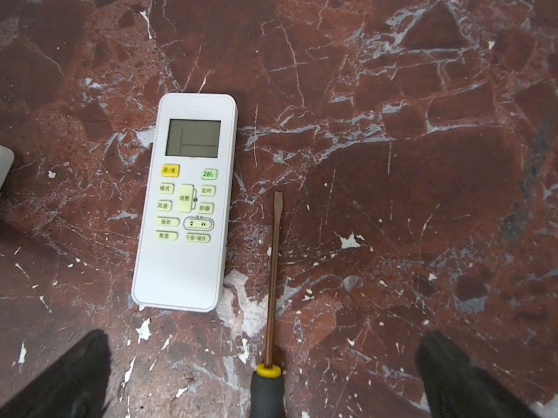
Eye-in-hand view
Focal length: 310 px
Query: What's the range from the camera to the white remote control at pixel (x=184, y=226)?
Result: 194 mm.
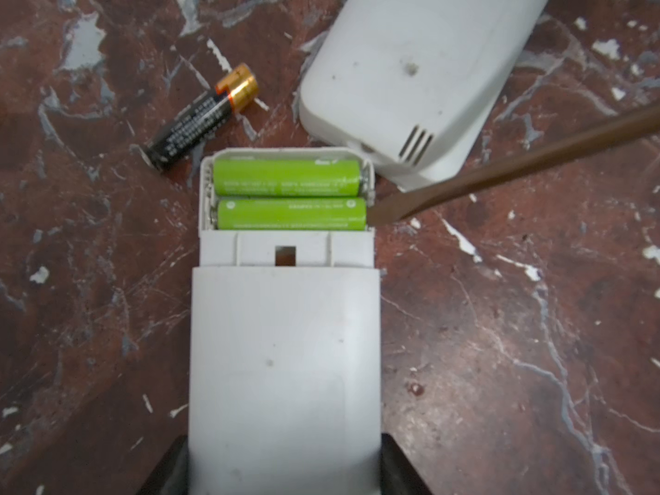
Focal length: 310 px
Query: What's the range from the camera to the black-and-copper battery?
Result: 98 mm.
